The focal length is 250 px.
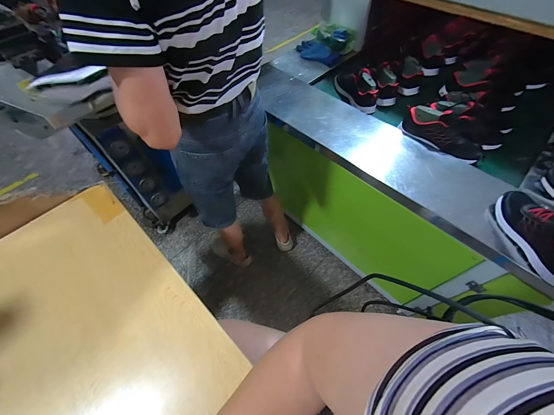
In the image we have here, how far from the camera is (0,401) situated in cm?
42.7

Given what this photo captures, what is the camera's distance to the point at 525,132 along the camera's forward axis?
1.044 metres

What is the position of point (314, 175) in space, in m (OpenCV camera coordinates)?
(0.160, -0.138, 1.070)

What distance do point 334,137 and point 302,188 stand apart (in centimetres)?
35.6

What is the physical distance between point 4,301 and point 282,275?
3.256ft

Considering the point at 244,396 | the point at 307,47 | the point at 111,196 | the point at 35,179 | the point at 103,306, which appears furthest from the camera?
the point at 35,179

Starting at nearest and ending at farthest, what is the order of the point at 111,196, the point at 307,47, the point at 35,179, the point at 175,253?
the point at 111,196, the point at 307,47, the point at 175,253, the point at 35,179

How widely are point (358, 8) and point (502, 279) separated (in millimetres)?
1143

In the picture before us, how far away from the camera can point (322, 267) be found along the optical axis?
1.328 metres

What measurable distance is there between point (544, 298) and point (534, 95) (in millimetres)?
824

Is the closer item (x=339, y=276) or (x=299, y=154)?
(x=299, y=154)

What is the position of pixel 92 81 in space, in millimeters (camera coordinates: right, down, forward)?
(-395, -269, 530)

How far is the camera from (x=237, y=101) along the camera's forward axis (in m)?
0.587

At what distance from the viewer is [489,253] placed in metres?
0.640

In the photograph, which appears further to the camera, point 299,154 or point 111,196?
point 299,154

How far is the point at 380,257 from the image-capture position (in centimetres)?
109.8

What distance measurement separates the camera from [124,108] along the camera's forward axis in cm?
37.8

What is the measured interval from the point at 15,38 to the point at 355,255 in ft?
4.356

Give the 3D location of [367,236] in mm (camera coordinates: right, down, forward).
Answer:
(399, 128, 1094)

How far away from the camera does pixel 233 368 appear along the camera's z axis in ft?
1.471

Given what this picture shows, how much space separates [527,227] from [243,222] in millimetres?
1261

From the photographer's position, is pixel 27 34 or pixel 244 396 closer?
pixel 244 396

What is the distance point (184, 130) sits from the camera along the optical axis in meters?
0.567
